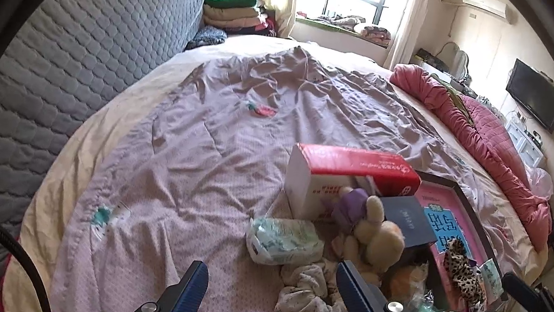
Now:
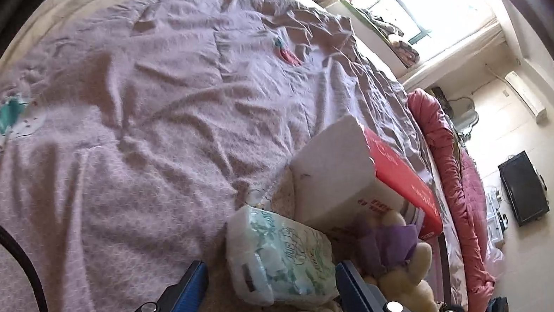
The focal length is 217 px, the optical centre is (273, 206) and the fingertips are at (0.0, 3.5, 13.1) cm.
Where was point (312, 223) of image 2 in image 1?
[301, 217]
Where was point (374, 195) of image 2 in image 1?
[320, 184]
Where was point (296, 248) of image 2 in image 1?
[285, 231]
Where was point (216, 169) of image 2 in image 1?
[234, 209]
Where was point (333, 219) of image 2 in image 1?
[313, 209]
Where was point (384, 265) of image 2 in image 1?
[350, 223]
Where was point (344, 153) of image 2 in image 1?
[298, 169]
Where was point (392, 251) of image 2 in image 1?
[351, 212]
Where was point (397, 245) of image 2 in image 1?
[351, 207]
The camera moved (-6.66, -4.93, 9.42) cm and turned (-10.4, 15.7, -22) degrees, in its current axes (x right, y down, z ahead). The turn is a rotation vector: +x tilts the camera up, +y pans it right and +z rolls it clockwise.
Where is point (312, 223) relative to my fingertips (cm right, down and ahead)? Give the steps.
Same point in image 1: (301, 217)
Lens distortion: small
Without the rotation = (301, 217) rotated by (10.4, -15.7, 22) degrees = (244, 176)
Disparity in x = 244 - 312 = -68 px
Pixels from centre = 244 - 273 = -29 px
Depth = (focal length · move right - pixels from centre · move ahead) / disparity = (217 · (-6.66) - (-29) · 9.42) / (-68) = (-1445.22 - (-273.18)) / (-68) = -1172.04 / (-68) = 17.2 cm
Right of the camera = (x - centre x) · depth / focal length = (312 - 273) · 17.2 / 217 = 3.1 cm
Down from the camera = (y - centre y) · depth / focal length = (223 - 206) · 17.2 / 217 = 1.3 cm
Offset = (right, down, depth) - fingertips = (3.1, 1.3, 17.2) - (0.0, 3.5, 13.1) = (3.1, -2.2, 4.1) cm
Would closing now pinch that exact spot? no
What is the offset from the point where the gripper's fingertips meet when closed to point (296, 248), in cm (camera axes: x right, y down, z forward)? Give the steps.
Same point in image 1: (285, 231)
Lens distortion: small
Without the rotation = (285, 231) rotated by (10.4, -15.7, 22) degrees = (223, 184)
Disparity in x = 223 - 296 = -73 px
Pixels from centre = 223 - 273 = -50 px
Depth = (focal length · move right - pixels from centre · move ahead) / disparity = (217 · (-6.66) - (-50) · 9.42) / (-73) = (-1445.22 - (-471)) / (-73) = -974.22 / (-73) = 13.3 cm
Right of the camera = (x - centre x) · depth / focal length = (296 - 273) · 13.3 / 217 = 1.4 cm
Down from the camera = (y - centre y) · depth / focal length = (248 - 206) · 13.3 / 217 = 2.6 cm
Offset = (right, down, depth) - fingertips = (1.4, 2.6, 13.3) - (0.0, 3.5, 13.1) = (1.4, -0.9, 0.2) cm
Would closing now pinch that exact spot? maybe
